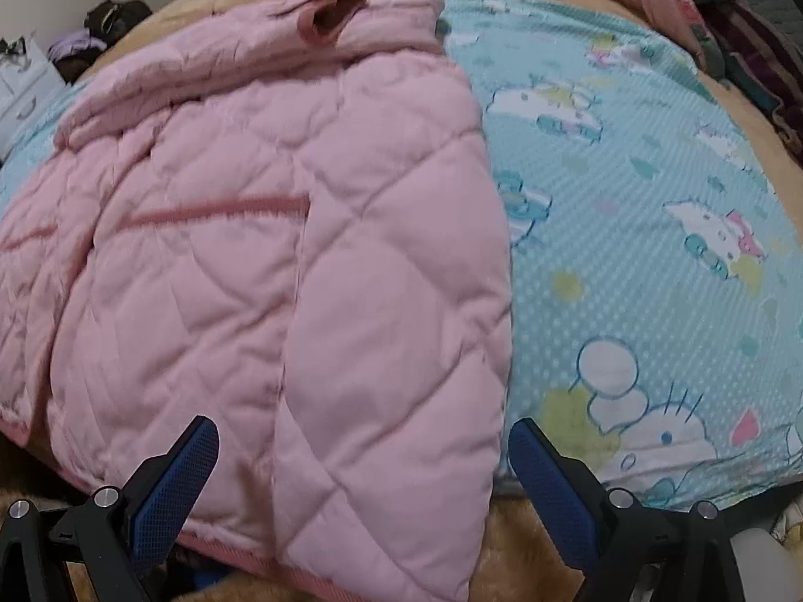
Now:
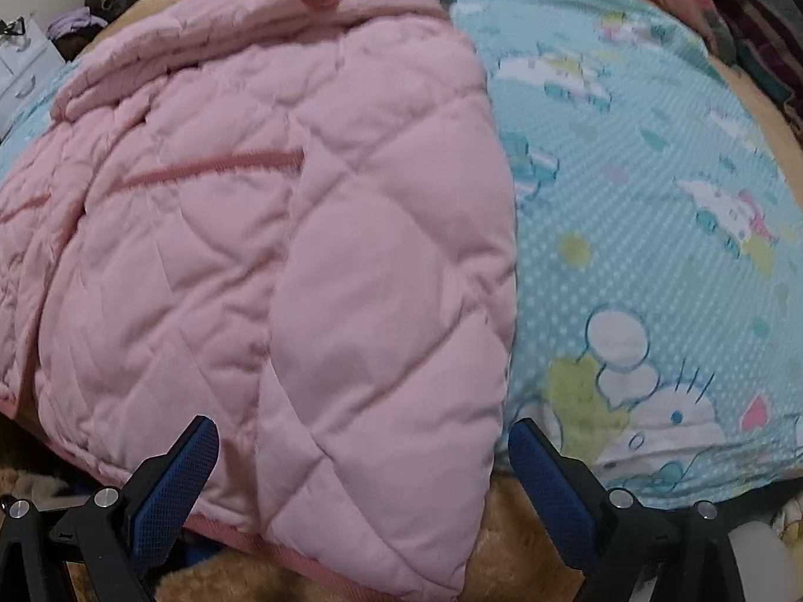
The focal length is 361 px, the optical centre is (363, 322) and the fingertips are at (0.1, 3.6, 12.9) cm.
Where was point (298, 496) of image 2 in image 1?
[313, 523]
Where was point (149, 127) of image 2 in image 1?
[154, 162]
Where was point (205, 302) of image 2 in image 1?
[221, 344]
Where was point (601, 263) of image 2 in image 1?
[592, 297]
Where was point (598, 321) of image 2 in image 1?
[589, 352]
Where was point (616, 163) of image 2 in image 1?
[607, 195]
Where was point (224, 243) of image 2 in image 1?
[236, 287]
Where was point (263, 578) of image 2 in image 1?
[275, 600]
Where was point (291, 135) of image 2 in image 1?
[296, 179]
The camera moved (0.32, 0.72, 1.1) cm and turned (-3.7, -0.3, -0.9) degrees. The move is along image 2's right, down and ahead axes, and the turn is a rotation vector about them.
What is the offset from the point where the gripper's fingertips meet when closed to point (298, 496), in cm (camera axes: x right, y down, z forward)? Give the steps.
In image 1: (313, 523)
Lens distortion: significant, but it mostly cancels in the depth
Corrected for the turn = (313, 523) rotated by (3.7, 0.3, 0.9) degrees = (314, 493)
Disparity in x = 314 - 298 = 16 px
Pixels from centre = 314 - 363 = -49 px
Depth = (focal length * move right - pixels from centre * move ahead) / disparity = (361 * 0.32 - (-49) * 1.1) / 16 = (115.52 - (-53.9)) / 16 = 169.42 / 16 = 10.6 cm
Right of the camera ~ -2.1 cm
Down from the camera ~ 5.6 cm
Offset = (right, down, depth) - fingertips = (-2.1, 5.6, 10.6) - (0.1, 3.6, 12.9) = (-2.2, 2.0, -2.3) cm
Between the fingers? maybe
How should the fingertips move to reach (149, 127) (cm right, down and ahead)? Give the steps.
In image 1: (154, 162)
Lens distortion: too large to triangulate
Estimated depth ~ 20.7 cm
Right of the camera ~ -16.2 cm
Down from the camera ~ -14.8 cm
Offset = (right, down, depth) - fingertips = (-16.2, -14.8, 20.7) - (0.1, 3.6, 12.9) = (-16.3, -18.4, 7.8) cm
Between the fingers? no
